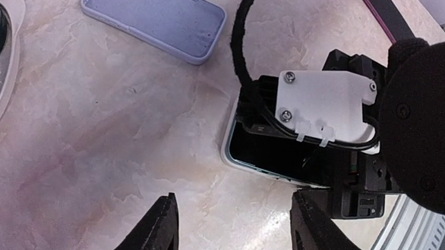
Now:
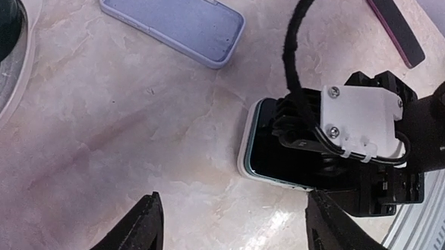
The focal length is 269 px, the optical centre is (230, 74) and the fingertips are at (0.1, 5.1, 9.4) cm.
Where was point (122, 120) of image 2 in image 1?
[105, 119]
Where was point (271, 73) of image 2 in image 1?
[255, 66]
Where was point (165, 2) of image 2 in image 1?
[146, 1]
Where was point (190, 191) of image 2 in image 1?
[174, 188]
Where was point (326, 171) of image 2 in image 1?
[309, 162]
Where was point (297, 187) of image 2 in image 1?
[281, 178]
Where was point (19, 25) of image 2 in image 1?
[4, 32]
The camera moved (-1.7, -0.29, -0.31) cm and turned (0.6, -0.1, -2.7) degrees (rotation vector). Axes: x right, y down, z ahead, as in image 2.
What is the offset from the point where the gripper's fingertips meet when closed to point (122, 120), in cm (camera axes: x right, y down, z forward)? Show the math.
In image 1: (105, 119)
Lens distortion: too large to triangulate
Estimated depth ≈ 22.0 cm
Right of the camera ≈ -9.5 cm
Down from the camera ≈ 4.0 cm
Offset = (right, down, depth) - fingertips = (-9.5, 4.0, 22.0) - (0.1, 5.1, 9.4) = (-9.6, -1.1, 12.6) cm
Between the fingers? no
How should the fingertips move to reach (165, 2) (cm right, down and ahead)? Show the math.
In image 1: (146, 1)
Lens distortion: too large to triangulate
Estimated depth ≈ 27.9 cm
Right of the camera ≈ -7.0 cm
Down from the camera ≈ -7.8 cm
Offset = (right, down, depth) - fingertips = (-7.0, -7.8, 27.9) - (0.1, 5.1, 9.4) = (-7.1, -12.9, 18.5) cm
Between the fingers? no
